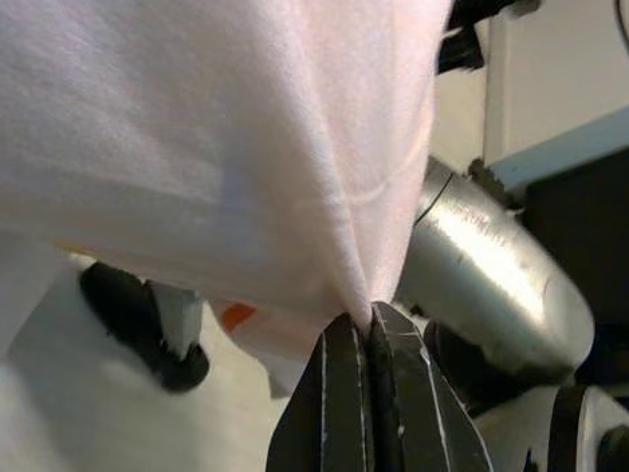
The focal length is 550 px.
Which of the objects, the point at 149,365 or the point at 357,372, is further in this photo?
the point at 149,365

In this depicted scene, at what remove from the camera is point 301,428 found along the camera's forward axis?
7.2cm

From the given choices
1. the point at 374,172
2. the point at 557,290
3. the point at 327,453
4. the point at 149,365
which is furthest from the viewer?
the point at 149,365

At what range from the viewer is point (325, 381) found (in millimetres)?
77

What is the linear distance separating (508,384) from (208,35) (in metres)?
0.274

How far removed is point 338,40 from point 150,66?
0.029m

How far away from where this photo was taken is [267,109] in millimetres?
74

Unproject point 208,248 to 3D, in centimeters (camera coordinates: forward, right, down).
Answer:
(8.2, -1.6, 0.2)

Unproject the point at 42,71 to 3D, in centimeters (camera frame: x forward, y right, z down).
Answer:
(6.7, -3.3, -2.0)

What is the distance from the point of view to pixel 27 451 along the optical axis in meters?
0.514

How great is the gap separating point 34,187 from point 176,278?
0.025 metres

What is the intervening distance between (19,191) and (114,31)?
25 millimetres

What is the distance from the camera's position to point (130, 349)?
2.080 ft

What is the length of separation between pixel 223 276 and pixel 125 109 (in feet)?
0.095

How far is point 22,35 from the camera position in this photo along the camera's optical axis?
0.214 feet

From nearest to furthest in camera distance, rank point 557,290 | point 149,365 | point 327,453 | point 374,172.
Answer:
point 327,453 → point 374,172 → point 557,290 → point 149,365

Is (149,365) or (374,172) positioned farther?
(149,365)

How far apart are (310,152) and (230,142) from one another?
0.037 ft

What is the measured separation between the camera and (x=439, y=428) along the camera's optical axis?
71 mm

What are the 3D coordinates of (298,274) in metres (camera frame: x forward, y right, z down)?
(0.089, -0.003, 0.006)

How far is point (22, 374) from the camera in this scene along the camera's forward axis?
54.1cm

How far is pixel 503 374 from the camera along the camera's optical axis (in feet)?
0.958

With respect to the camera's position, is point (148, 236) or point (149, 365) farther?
point (149, 365)
